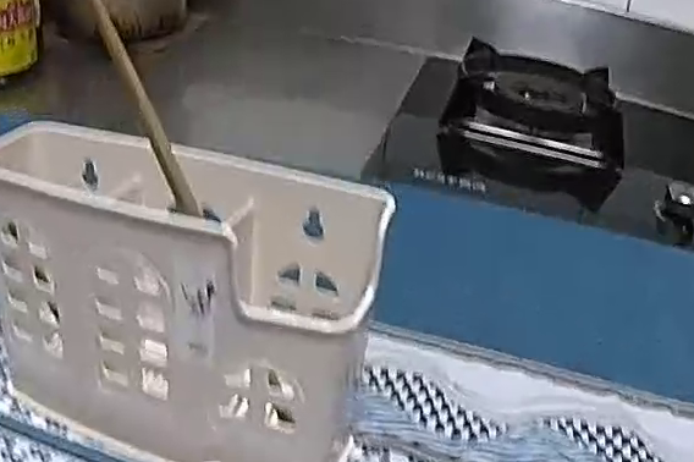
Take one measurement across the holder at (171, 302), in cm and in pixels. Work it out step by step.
True span ≈ 15.3 cm
Opposite edges: (131, 449), (192, 148)
Span in pixels = √((192 - 131)² + (449 - 148)²) = 307 px
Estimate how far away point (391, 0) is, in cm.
100.3
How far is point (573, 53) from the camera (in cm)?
93.6
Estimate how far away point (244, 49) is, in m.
0.992
